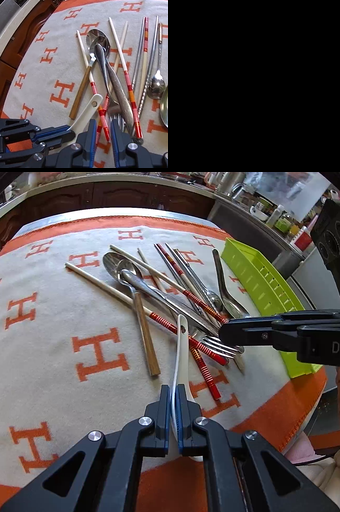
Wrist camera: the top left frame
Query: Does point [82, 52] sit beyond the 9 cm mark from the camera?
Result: Yes
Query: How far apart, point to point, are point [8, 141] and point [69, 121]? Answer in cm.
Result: ~10.5 cm
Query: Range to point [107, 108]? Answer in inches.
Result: ~6.5 in
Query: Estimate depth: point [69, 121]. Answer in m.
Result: ~0.188 m
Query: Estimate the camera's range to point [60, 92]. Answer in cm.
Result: ~22.1 cm
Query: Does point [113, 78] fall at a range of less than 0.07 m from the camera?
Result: No
